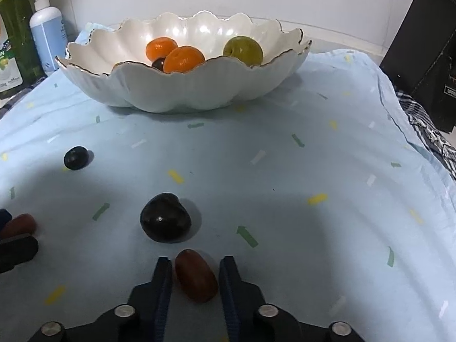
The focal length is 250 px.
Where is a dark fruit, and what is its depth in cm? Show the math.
Pixel: (166, 220)
Edges: (150, 199), (178, 240)
Size in the image = √((178 − 150)² + (240 − 199)²) = 50 px
True size ≈ 2.7 cm
Depth = focal length × true size ÷ size in the image = 250 × 2.7 ÷ 50 = 13.5 cm
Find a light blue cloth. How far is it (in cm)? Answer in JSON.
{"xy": [358, 222], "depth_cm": 13.8}
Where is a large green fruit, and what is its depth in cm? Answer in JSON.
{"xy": [242, 48], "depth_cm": 24.0}
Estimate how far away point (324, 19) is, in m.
0.31
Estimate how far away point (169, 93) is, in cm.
17.6
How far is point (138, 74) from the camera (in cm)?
15.5
